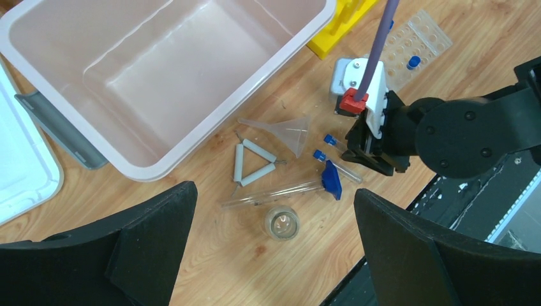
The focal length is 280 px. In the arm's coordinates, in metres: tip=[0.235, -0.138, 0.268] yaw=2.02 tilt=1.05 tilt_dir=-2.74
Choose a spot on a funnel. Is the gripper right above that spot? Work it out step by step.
Funnel: at (289, 131)
Where the gripper would land: (261, 198)
Error right in the picture ≈ 0.040 m
Error up in the picture ≈ 0.103 m
Picture right, in the arm's axes = (cos(yaw), sin(yaw)) = (cos(2.02), sin(2.02)) = (-0.434, 0.901)
Picture up, in the arm's axes = (-sin(yaw), cos(yaw)) = (-0.901, -0.434)
Move = error right × picture right + error up × picture up = 0.040 × (-0.434, 0.901) + 0.103 × (-0.901, -0.434) = (-0.110, -0.009) m
Goal = tip + move = (0.235, -0.138) + (-0.110, -0.009) = (0.125, -0.147) m
Length of the move = √((-0.110)² + (-0.009)²) = 0.110 m
Lined up (within 0.02 m)? 0.110 ≥ 0.02, so no
